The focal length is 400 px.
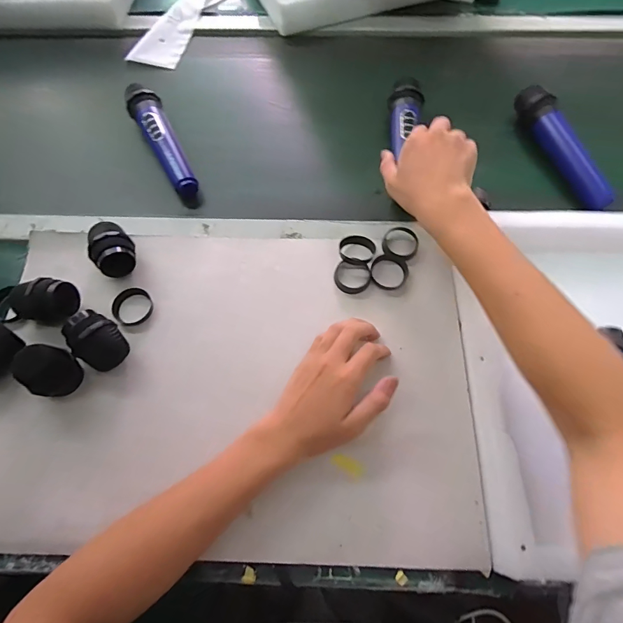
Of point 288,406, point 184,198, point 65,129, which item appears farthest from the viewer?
point 65,129

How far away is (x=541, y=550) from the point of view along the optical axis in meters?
0.315

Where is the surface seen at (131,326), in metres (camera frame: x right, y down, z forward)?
(-0.205, 0.017, 0.450)

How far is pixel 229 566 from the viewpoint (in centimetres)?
35.4

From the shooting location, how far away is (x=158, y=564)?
31.7cm

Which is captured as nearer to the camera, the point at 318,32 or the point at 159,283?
the point at 159,283

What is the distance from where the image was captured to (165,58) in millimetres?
653

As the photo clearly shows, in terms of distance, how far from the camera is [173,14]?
0.683 metres

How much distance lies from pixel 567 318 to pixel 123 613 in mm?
405

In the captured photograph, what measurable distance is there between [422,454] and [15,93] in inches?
43.00

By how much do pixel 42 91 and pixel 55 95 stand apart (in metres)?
0.033

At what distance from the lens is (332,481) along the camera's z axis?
381 millimetres

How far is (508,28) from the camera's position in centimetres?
68.0

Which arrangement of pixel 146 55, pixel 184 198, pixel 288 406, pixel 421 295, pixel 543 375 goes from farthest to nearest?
pixel 146 55 > pixel 184 198 > pixel 421 295 > pixel 288 406 > pixel 543 375

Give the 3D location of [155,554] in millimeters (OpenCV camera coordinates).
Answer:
(-125, 194, 315)

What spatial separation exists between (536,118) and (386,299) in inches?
13.42

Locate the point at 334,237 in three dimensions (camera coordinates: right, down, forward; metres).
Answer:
(0.028, -0.090, 0.484)

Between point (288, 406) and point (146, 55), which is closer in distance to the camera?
point (288, 406)

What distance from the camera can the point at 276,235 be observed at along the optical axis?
1.629ft

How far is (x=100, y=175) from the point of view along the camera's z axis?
116.5cm

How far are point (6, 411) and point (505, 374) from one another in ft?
1.673

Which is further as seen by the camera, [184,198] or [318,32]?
[318,32]

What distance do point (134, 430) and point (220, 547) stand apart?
147 mm
